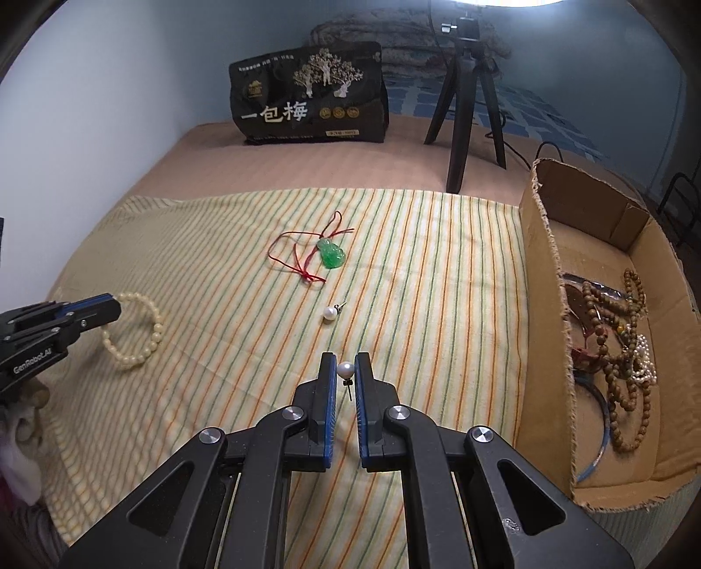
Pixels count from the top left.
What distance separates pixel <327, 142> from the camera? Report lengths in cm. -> 34.8 centimetres
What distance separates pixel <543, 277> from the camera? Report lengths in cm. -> 12.5 centimetres
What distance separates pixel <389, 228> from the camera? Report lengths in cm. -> 21.6 centimetres
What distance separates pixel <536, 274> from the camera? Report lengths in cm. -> 14.5 centimetres
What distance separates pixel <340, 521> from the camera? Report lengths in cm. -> 10.0 centimetres
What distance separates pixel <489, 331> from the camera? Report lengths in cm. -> 15.4 centimetres
